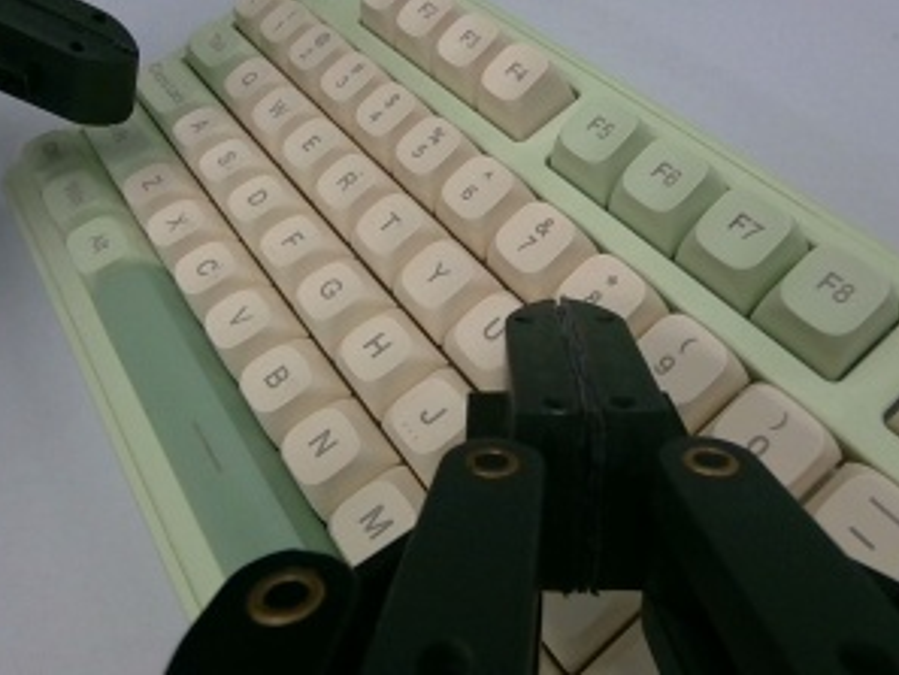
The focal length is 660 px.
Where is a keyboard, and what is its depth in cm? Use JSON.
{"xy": [379, 174], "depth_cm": 15.6}
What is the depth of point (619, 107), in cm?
14.0
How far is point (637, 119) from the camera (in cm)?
13.7
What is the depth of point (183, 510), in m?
0.127
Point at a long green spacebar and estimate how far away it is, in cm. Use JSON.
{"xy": [255, 516], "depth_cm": 12.0}
